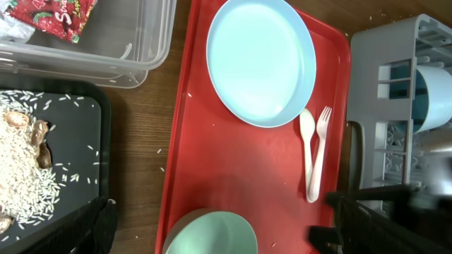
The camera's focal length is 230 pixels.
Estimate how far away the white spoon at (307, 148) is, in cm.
38.1
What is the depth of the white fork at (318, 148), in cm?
38.7
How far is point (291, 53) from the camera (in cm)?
35.5
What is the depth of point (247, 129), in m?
0.327
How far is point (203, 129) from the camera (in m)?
0.296
